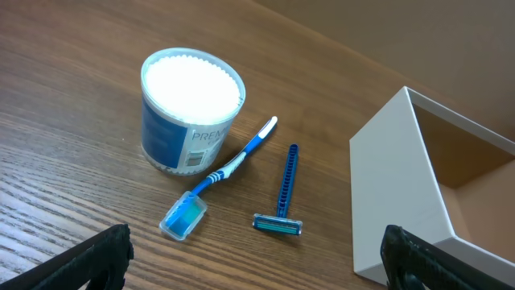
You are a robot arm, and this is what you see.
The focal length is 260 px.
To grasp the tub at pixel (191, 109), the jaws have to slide left.
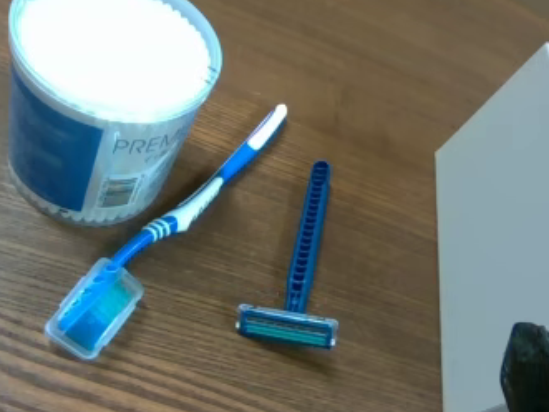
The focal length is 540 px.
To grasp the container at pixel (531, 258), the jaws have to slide right.
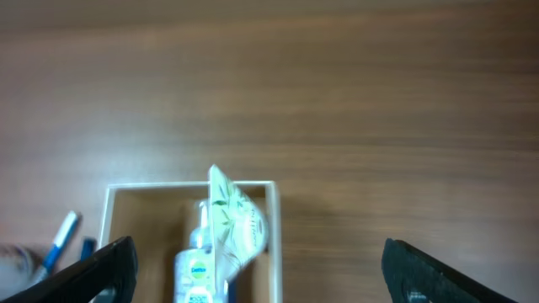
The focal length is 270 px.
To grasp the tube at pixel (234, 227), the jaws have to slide left.
